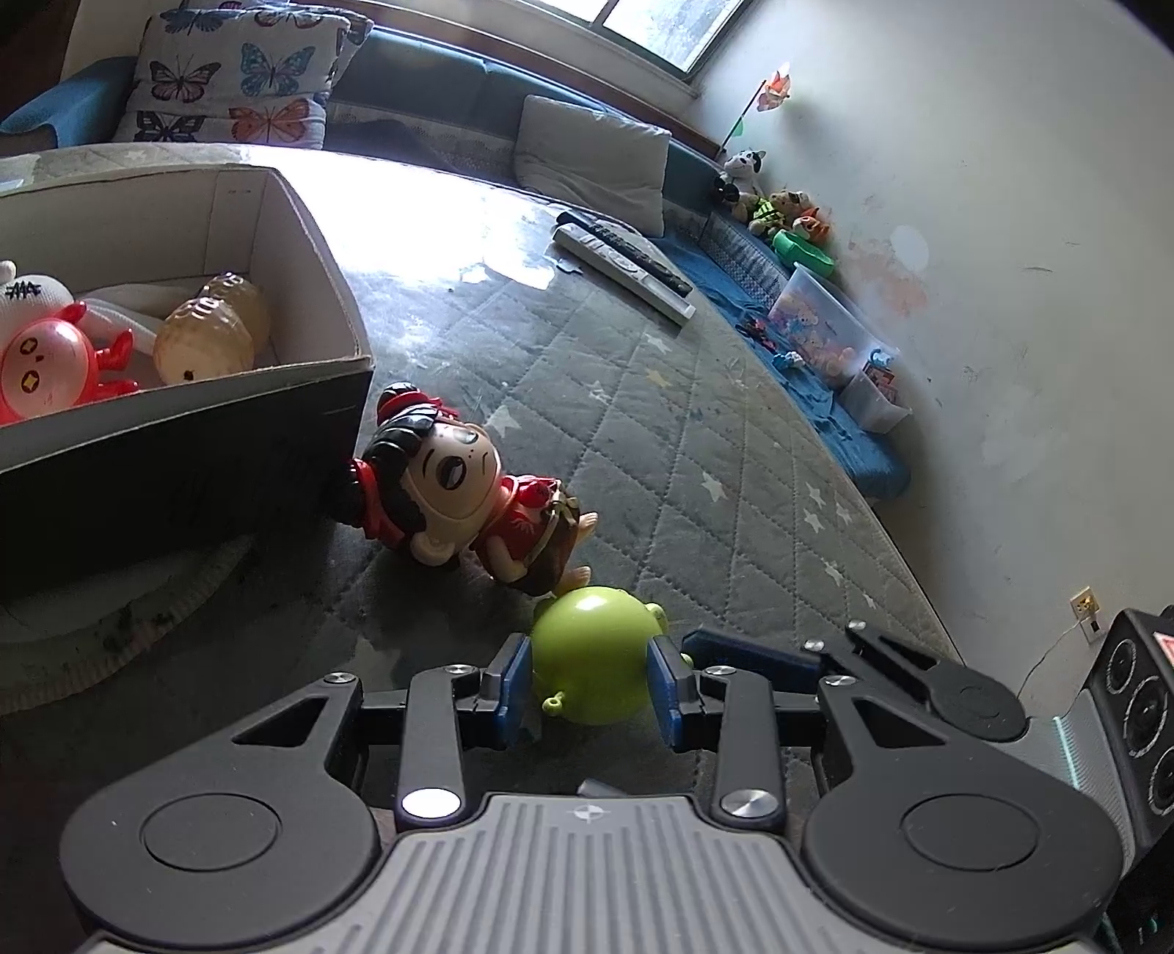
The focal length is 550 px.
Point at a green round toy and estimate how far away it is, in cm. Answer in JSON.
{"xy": [588, 637], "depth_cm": 15.8}
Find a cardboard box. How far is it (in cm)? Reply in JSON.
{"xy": [136, 498], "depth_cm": 11.5}
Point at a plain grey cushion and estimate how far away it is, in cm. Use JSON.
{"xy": [585, 157], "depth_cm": 160.9}
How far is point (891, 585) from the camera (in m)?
0.407
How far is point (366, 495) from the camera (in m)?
0.165
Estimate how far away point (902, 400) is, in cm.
173.8
